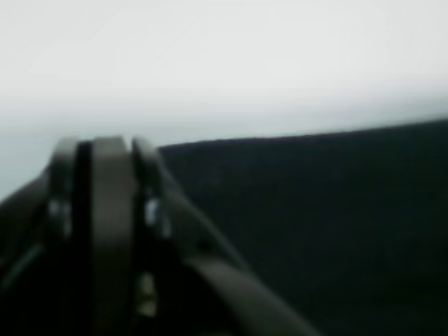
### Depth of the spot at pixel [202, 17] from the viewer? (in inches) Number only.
8.9

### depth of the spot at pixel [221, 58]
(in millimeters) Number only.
225

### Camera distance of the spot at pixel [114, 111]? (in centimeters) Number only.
21.1

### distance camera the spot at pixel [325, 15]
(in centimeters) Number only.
23.6

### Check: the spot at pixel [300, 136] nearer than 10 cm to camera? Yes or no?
No.

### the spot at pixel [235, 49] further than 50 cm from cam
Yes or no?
No.

